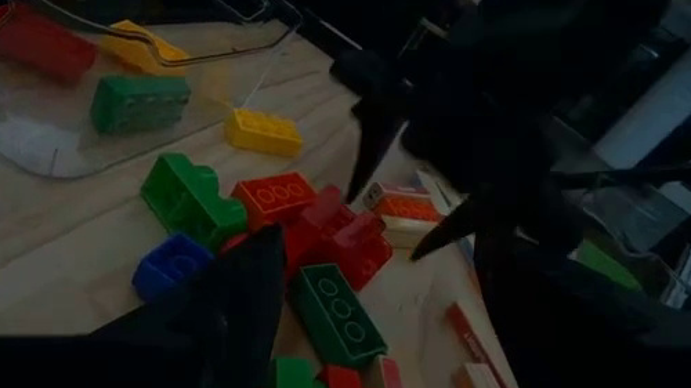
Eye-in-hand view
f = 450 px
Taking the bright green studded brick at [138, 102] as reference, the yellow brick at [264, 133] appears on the right side in the photo.
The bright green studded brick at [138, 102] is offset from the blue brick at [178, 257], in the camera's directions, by 0.06 m to the left, 0.10 m up and 0.07 m forward.
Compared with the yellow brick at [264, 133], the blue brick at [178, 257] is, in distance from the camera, closer.
